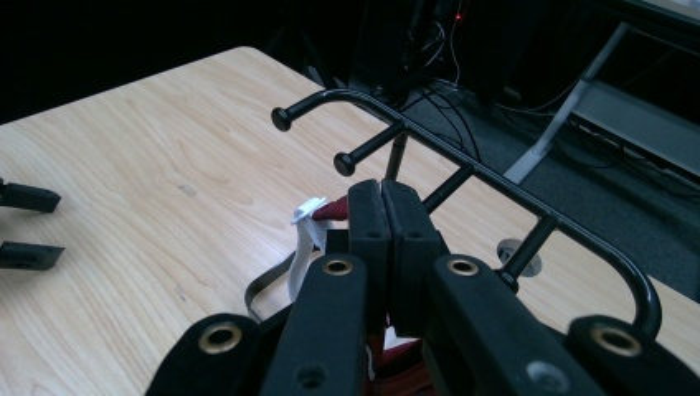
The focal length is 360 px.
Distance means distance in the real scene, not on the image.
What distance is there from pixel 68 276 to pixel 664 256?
1686 millimetres

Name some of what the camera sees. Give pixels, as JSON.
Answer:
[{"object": "white strap", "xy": [306, 226]}]

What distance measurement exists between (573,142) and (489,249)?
1626mm

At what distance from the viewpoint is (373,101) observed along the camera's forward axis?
21.0 cm

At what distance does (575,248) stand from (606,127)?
1.236m

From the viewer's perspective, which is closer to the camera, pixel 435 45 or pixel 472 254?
pixel 472 254

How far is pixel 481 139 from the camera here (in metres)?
1.623

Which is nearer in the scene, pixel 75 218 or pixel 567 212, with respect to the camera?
pixel 75 218

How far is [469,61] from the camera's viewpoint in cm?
171.5

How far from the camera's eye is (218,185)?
0.402 meters

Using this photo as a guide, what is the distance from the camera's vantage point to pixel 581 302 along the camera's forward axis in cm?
35.8

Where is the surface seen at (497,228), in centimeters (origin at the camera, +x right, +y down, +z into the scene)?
(17.1, 3.6, 41.2)

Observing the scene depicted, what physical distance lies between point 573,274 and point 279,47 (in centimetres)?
136.2

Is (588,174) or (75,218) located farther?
(588,174)

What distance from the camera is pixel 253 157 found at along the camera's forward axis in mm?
439

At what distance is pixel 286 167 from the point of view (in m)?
0.436

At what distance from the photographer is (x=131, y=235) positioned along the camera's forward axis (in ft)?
1.136

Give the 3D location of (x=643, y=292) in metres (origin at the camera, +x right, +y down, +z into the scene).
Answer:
(0.117, 0.038, 0.142)
